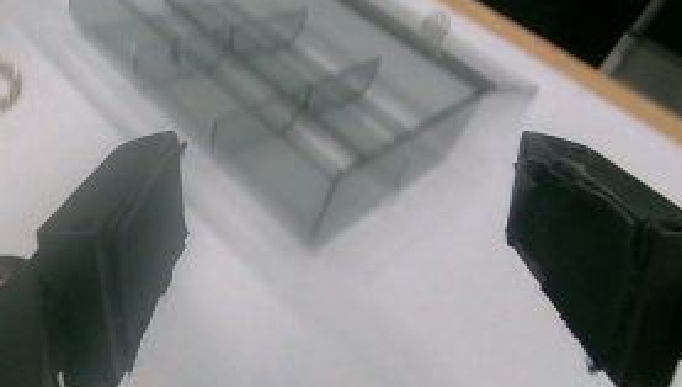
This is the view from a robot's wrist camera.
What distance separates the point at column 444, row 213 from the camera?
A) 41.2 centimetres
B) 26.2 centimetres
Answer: B) 26.2 centimetres
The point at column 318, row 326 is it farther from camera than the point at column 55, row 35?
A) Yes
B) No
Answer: B) No
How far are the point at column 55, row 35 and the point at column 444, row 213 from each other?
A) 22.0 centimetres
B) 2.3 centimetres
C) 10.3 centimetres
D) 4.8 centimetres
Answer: A) 22.0 centimetres
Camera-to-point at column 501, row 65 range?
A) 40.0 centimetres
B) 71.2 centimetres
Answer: A) 40.0 centimetres
